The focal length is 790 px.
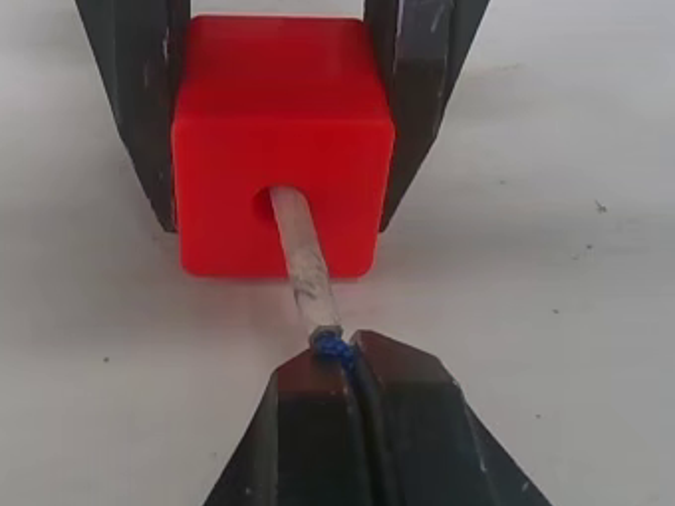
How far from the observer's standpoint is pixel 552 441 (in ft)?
0.334

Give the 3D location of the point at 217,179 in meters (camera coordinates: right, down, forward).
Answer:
(-0.015, -0.009, 0.100)

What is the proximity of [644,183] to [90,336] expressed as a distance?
9.3cm

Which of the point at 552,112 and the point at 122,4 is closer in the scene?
the point at 122,4

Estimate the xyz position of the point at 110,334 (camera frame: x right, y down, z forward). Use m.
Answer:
(-0.032, 0.011, 0.107)

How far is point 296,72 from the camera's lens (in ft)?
0.340

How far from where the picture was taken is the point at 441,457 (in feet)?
0.221

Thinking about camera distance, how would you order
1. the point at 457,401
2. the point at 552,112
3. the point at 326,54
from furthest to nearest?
the point at 552,112 → the point at 326,54 → the point at 457,401

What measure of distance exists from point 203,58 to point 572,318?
6.3 centimetres

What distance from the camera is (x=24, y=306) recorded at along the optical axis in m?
0.109

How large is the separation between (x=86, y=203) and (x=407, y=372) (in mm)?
67

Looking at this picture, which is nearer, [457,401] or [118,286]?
[457,401]

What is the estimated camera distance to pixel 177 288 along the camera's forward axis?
0.113 meters

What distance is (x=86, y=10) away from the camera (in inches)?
3.97

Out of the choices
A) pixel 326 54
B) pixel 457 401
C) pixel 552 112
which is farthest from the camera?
pixel 552 112

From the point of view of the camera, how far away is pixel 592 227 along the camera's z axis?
0.419 feet

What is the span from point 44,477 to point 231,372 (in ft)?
0.089

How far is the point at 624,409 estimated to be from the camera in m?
0.105

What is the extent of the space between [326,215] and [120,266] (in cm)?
3.3

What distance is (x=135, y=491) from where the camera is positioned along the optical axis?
0.299 feet

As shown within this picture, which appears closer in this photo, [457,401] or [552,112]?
[457,401]

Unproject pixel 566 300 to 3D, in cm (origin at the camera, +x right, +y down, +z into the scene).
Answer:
(3.3, 0.7, 11.8)

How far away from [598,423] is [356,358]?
0.040 meters
